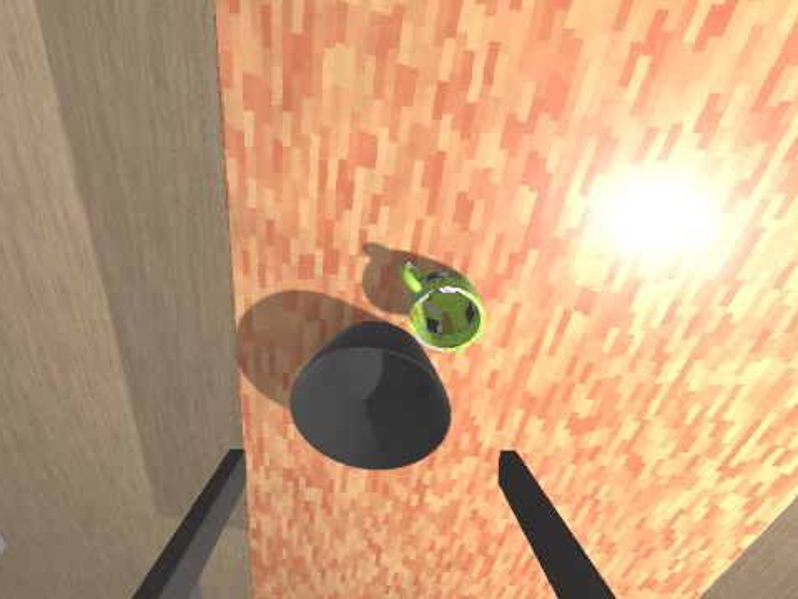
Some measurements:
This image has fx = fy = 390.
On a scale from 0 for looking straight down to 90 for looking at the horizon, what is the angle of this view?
28°
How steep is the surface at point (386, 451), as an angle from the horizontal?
77°
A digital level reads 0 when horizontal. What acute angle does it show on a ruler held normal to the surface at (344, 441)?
14°
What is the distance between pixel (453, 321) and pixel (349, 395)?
17 cm
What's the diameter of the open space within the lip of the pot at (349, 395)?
16 cm
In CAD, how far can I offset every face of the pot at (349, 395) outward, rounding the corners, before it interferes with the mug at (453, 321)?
1 cm
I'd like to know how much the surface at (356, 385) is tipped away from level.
0°
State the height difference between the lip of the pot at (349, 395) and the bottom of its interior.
8 cm
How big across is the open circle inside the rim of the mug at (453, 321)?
6 cm
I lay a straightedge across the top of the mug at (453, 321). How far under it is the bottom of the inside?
6 cm
